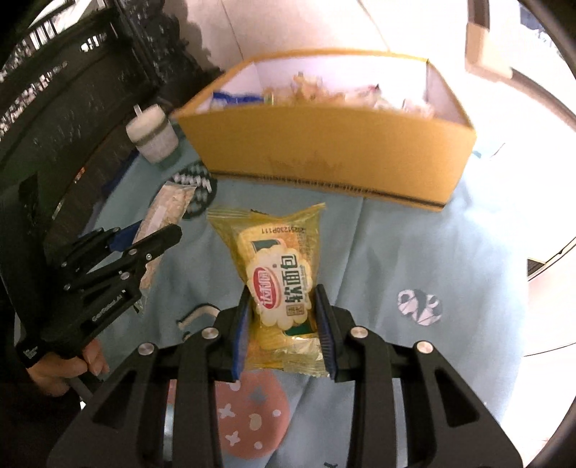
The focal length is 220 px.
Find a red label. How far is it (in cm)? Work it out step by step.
Location: (265, 280)
Opposite edges: (262, 267), (271, 308)
Size in pixels = √((271 − 262)² + (308 − 267)²) = 42 px
Real size ≈ 2.0 cm
Distance from the camera = focal length × real size ÷ size in pixels = 220 × 2.0 ÷ 42 = 10.5 cm
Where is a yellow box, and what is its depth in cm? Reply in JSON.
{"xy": [391, 155], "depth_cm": 17.9}
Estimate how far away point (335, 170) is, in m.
0.226
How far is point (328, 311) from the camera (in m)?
0.088
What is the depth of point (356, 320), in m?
0.185
